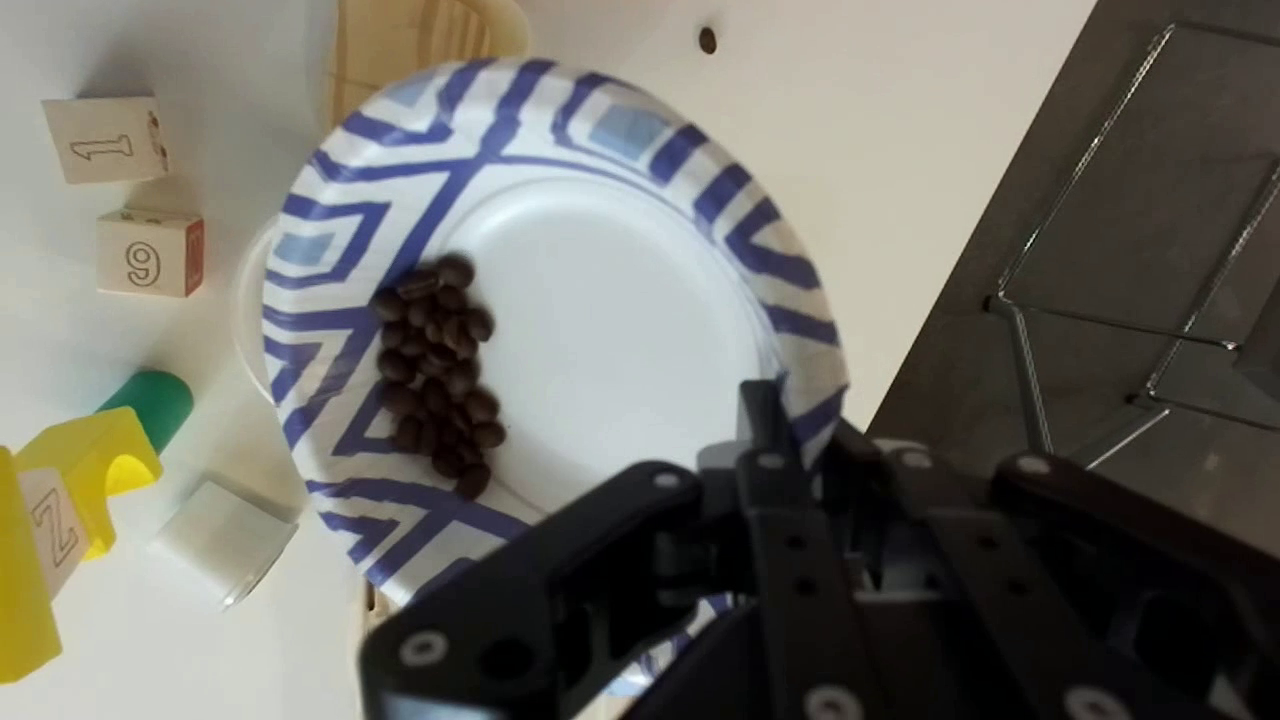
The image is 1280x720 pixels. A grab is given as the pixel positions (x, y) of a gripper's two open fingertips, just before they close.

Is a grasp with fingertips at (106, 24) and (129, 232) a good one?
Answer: No

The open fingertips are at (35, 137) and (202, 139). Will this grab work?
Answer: Yes

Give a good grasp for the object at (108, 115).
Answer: [[43, 140], [194, 136]]

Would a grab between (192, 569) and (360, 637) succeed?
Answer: No

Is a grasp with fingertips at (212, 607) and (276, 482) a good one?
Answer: Yes

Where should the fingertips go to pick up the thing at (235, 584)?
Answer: [[119, 498], [309, 571]]

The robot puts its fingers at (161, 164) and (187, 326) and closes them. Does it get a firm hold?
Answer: No

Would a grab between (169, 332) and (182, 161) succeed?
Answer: No

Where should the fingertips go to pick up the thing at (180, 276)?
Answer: [[82, 239], [230, 254]]

